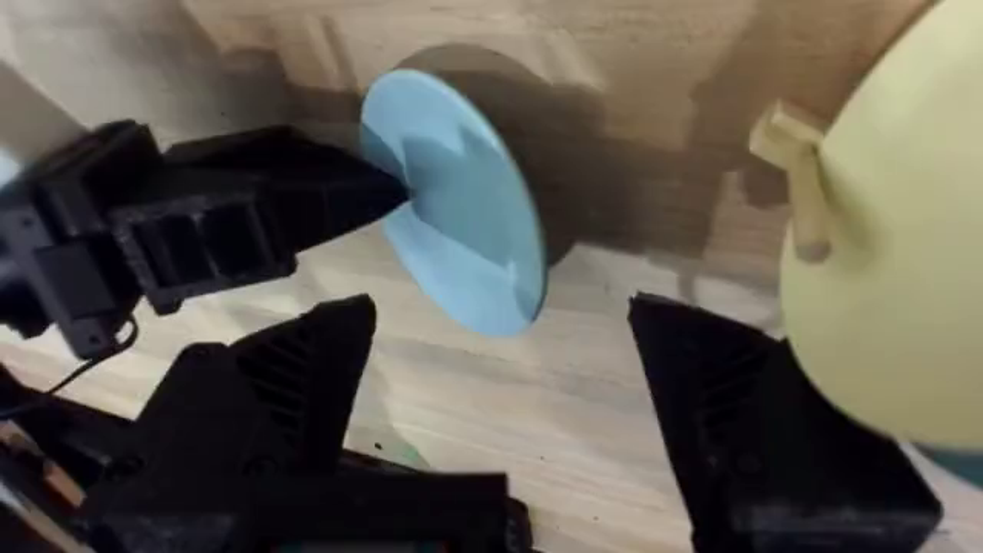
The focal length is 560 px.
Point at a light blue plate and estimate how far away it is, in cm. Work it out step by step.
Location: (466, 235)
Edge pixels: (400, 70), (506, 333)
Apparent span = √((506 - 400)² + (333 - 70)²) = 284 px
True span ≈ 11.0 cm
Distance from the camera = focal length × true span / apparent span = 560 × 11.0 / 284 = 21.7 cm
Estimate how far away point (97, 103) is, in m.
0.313
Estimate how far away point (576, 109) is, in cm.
21.3
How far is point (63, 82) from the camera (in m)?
0.311
